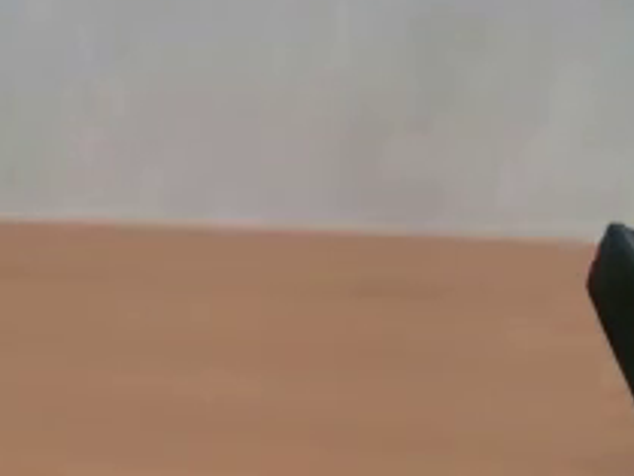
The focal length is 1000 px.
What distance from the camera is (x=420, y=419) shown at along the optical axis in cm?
64.5

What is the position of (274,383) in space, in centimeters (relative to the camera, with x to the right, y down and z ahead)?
(-3.1, 10.2, 68.5)

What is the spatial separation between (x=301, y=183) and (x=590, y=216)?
0.254 metres

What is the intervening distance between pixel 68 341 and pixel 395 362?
9.76 inches

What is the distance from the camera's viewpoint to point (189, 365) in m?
0.705

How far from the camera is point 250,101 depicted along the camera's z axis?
2.960 feet

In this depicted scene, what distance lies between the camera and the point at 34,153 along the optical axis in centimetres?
95.3

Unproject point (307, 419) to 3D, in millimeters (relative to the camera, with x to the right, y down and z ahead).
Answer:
(-7, 120, 643)

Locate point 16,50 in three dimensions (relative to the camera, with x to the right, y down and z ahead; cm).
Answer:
(-28.5, -17.9, 90.9)

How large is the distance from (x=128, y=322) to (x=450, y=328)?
24.7cm

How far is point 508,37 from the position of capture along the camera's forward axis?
0.851 metres

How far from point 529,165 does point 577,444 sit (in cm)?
33.3

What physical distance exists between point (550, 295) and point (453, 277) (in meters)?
0.079

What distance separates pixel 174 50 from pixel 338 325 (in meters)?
0.306

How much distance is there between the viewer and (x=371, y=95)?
2.908ft

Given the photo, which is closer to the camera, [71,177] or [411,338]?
[411,338]

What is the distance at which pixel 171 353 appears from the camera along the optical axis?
72.2cm

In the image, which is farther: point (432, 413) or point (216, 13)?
point (216, 13)

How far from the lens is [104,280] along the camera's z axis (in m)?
0.834

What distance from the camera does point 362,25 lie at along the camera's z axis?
0.860m
